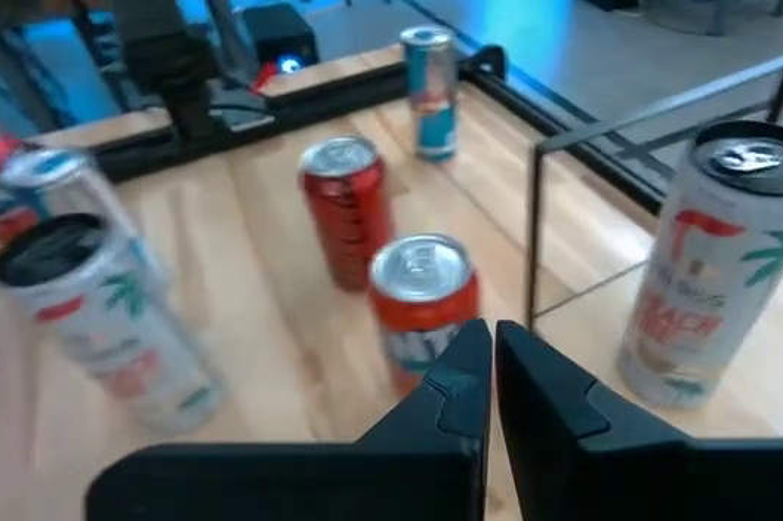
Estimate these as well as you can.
**Question:** If I crop a thin strip at a time from the left side, which of the silver can near (52, 179) or the red cola can near (342, 163) stays in the picture longer?
**Answer:** the red cola can

**Question:** Would the NumPy slice img[:, img.shape[1] // 2:] include the silver can near (52, 179)?
**Answer:** no

